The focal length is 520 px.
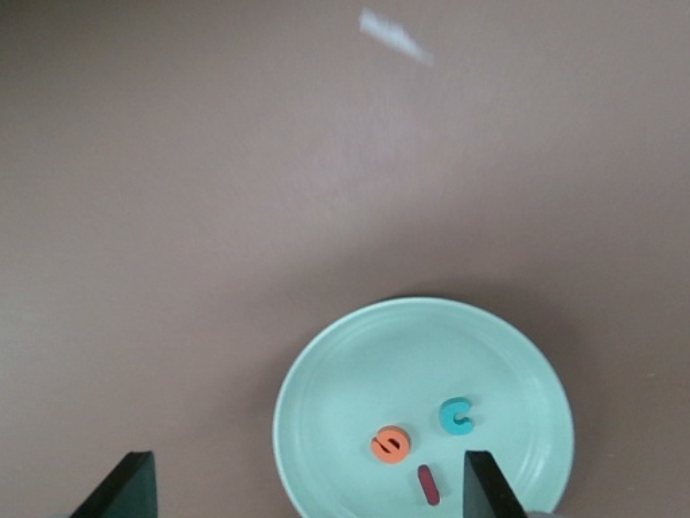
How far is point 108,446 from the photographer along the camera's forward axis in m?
0.39

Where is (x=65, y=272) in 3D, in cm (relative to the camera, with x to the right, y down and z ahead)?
(-20.5, 1.0, 38.0)

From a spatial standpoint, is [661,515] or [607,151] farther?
[661,515]

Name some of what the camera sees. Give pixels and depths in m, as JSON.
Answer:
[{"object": "green plate", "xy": [340, 382], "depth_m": 0.363}]

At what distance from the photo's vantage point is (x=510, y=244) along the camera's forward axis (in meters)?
0.35

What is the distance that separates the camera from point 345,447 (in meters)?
0.37

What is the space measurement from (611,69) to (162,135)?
299 mm

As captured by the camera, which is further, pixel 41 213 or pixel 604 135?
pixel 41 213

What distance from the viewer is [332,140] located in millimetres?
350

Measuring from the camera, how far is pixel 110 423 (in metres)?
0.39

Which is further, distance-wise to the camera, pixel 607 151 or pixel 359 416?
pixel 359 416

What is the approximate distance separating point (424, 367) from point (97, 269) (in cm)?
24.5

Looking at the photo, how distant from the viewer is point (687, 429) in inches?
13.84

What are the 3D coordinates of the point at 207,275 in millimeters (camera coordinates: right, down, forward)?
(-97, 11, 370)

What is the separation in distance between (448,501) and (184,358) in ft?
0.71

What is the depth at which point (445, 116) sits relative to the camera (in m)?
0.34

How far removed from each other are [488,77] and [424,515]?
0.998ft

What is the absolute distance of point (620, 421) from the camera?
0.35 m
